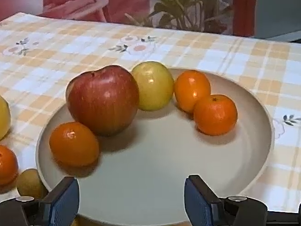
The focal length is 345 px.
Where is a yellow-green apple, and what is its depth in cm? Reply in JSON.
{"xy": [153, 85], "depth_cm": 32.0}
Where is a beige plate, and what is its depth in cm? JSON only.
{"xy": [148, 186], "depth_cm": 26.1}
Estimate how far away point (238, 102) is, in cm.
30.7
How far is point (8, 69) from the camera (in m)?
0.478
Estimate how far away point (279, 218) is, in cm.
8.7
